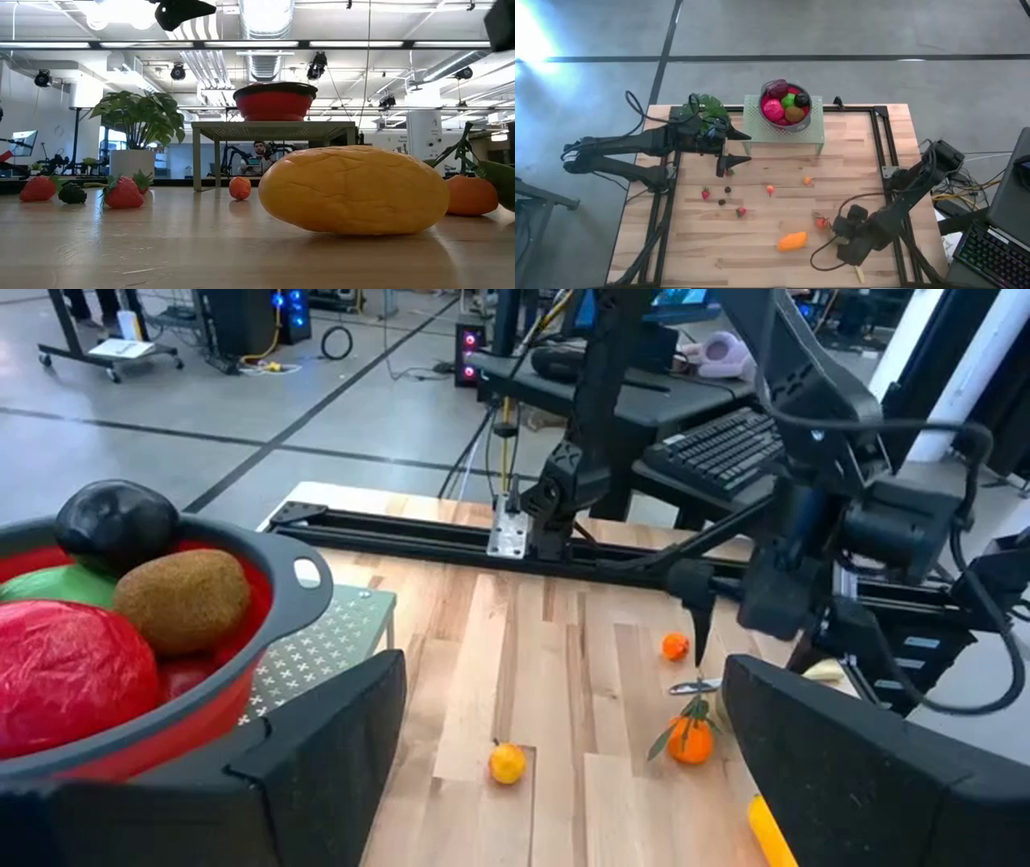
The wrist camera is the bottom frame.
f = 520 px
In the photo, does the red bowl seen at (299, 612) appear to the left of the hand?
A. Yes
B. No
A
How far forward is the red bowl seen at (299, 612), measured from the fingertips along where the gripper points?
A. 15.1 centimeters
B. 4.3 centimeters
C. 9.9 centimeters
D. 6.5 centimeters
A
